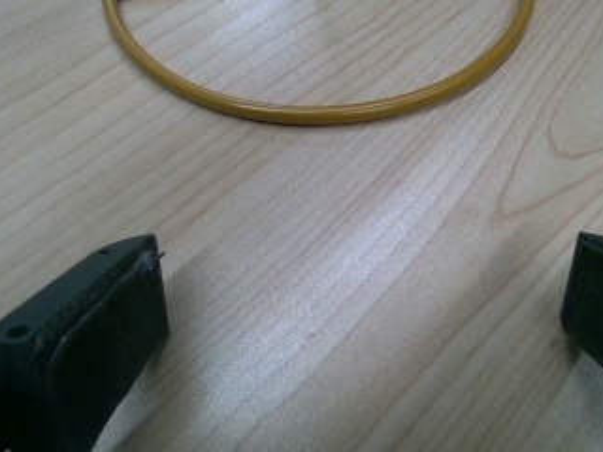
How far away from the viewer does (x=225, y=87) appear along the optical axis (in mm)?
130

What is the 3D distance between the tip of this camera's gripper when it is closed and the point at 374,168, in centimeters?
2.4

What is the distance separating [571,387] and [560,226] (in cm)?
4.0

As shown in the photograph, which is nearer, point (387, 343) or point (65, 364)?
point (65, 364)

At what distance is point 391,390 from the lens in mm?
90

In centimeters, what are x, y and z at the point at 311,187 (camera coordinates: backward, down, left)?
(-11.3, -1.1, -0.3)

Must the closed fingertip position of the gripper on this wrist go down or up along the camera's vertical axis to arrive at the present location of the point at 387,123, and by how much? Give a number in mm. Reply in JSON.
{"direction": "up", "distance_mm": 38}

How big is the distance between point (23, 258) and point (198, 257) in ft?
0.15

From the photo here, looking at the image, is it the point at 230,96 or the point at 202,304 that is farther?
the point at 230,96

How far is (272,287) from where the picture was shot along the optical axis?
0.10m

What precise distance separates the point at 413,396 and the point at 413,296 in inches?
0.89

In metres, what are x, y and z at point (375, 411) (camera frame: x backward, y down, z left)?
(-0.088, 0.040, -0.016)

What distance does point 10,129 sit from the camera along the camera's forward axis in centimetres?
12.8

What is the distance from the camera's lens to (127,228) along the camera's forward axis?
111mm

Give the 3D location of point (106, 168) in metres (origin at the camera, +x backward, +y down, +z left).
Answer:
(-0.119, -0.016, 0.056)

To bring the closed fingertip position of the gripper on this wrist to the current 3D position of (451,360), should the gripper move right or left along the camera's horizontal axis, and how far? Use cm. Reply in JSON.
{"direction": "right", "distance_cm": 1.9}

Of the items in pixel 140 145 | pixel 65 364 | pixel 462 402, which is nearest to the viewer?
pixel 65 364

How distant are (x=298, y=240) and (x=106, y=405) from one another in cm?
5.6

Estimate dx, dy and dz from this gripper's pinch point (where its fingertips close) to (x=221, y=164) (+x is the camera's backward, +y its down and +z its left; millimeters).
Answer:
(-5, -25, 38)

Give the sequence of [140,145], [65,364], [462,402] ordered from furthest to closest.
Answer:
[140,145] > [462,402] > [65,364]

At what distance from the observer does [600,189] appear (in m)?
0.11

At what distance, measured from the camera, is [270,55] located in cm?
13.5

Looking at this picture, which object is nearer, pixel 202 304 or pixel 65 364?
pixel 65 364

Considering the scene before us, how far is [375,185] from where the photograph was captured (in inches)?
4.41

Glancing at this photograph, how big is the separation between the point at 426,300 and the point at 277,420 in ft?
0.14

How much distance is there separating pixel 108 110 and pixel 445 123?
10.3cm

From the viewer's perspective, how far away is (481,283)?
0.10m
